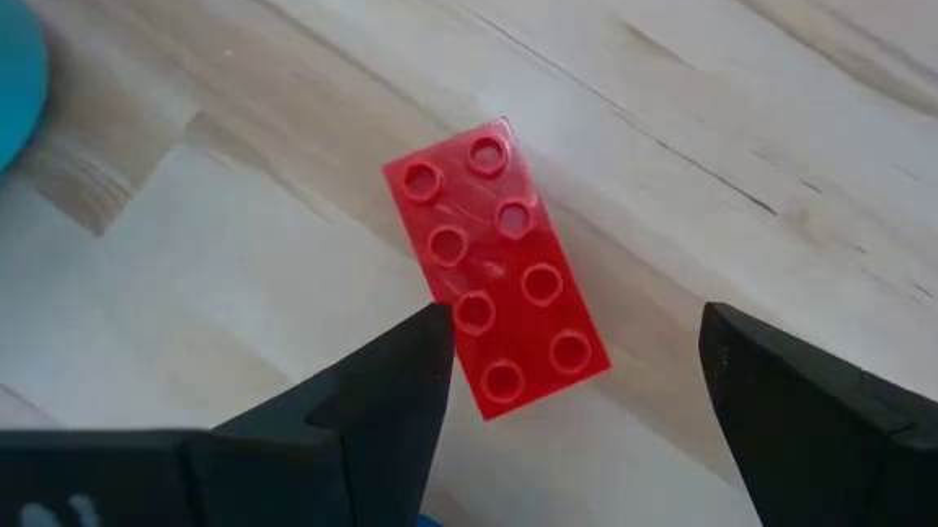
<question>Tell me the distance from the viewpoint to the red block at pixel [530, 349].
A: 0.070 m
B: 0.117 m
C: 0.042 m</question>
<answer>B</answer>
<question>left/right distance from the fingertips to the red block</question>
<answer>0.010 m left</answer>
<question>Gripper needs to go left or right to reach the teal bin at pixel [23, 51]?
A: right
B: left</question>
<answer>B</answer>
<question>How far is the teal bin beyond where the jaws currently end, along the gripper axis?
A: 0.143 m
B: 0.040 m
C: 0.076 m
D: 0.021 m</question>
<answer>B</answer>
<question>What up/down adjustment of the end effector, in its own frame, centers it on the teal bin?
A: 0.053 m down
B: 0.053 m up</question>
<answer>B</answer>
